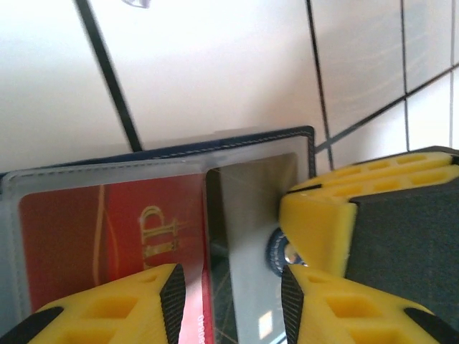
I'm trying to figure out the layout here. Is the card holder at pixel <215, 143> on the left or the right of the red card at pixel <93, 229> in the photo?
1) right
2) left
1
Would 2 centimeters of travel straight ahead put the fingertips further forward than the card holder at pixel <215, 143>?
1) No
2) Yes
1
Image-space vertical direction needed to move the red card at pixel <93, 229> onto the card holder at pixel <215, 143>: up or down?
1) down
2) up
2
